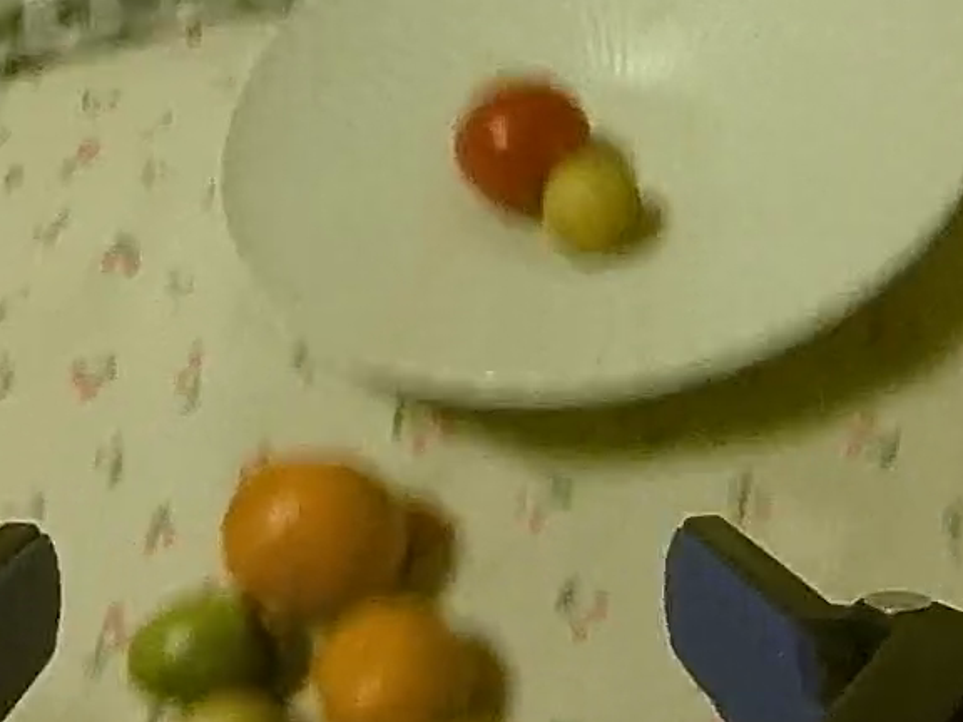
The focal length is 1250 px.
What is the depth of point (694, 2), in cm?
36.4
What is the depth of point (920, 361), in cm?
27.5
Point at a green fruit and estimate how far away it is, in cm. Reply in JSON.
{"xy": [199, 645], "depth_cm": 26.6}
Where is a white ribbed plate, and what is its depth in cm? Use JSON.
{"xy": [784, 49], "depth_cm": 34.0}
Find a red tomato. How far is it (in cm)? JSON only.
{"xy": [515, 132], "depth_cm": 32.9}
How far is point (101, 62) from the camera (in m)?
0.478
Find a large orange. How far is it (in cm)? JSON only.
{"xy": [311, 532], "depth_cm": 26.5}
